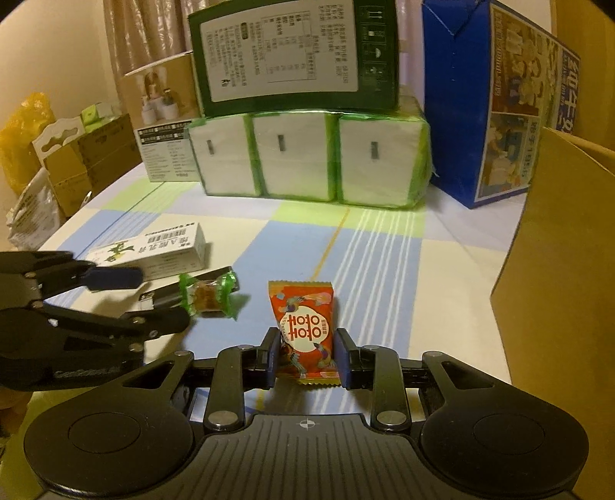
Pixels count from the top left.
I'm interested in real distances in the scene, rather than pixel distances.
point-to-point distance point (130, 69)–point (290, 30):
1740 mm
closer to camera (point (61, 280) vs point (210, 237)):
point (61, 280)
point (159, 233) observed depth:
237 mm
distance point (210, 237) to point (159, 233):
52 mm
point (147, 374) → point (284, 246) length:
184 mm
